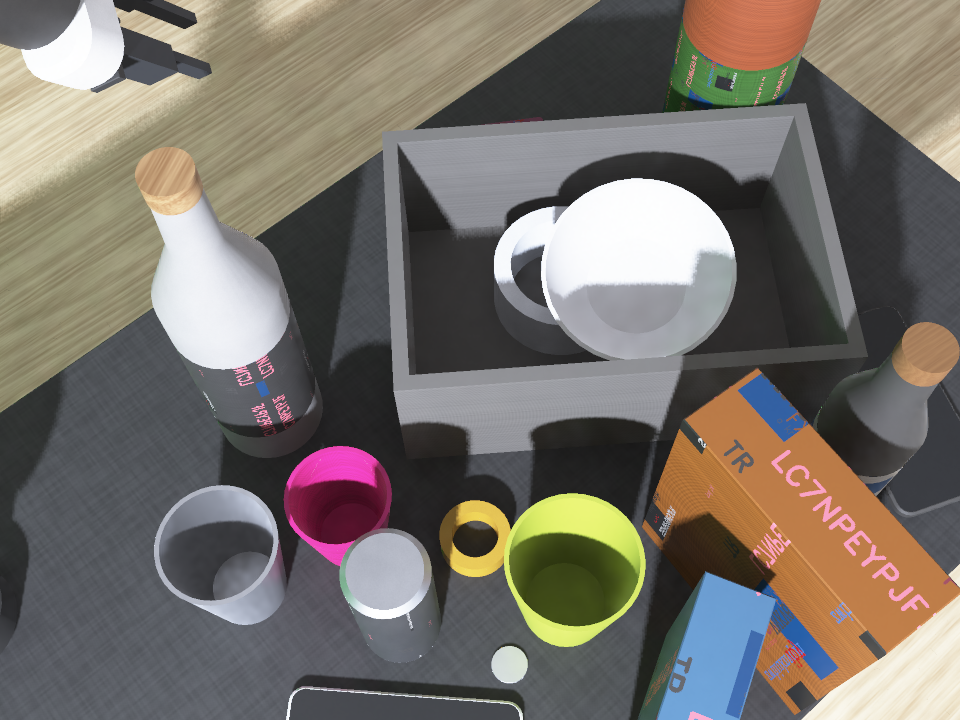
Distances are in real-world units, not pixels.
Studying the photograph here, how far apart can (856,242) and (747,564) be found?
0.345 metres

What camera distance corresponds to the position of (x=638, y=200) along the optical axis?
0.805 metres

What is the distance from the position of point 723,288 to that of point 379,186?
302 millimetres

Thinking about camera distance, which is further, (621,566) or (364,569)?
(621,566)

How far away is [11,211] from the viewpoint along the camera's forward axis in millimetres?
1647

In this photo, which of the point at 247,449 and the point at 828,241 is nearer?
the point at 828,241

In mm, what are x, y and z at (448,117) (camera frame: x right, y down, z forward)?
(-26, -203, 957)

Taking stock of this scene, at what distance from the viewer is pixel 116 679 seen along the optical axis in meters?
0.760

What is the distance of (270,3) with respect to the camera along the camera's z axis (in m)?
1.811

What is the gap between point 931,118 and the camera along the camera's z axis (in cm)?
169.9

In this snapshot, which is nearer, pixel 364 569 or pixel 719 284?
pixel 364 569

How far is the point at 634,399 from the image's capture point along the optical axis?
2.485 feet

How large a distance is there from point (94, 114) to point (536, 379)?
1235mm

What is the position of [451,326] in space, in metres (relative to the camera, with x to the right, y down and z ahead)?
(-0.022, -0.025, 0.868)

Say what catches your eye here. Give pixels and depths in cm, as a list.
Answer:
- box (792, 539): 59.5 cm

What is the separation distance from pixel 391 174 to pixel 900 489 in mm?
417

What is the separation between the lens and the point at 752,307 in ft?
2.861

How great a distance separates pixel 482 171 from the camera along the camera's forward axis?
838 millimetres
